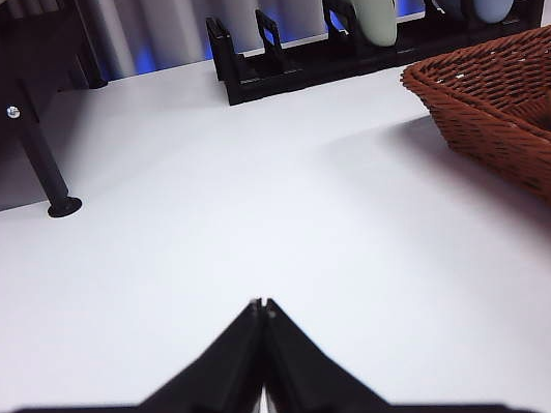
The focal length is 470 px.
Quick one: depth of point (242, 71) in inches?
Approximately 24.0 inches
Quick one: depth of point (399, 114) in inches?
Approximately 19.1 inches
Quick one: depth of point (258, 15) in inches?
Approximately 24.8 inches
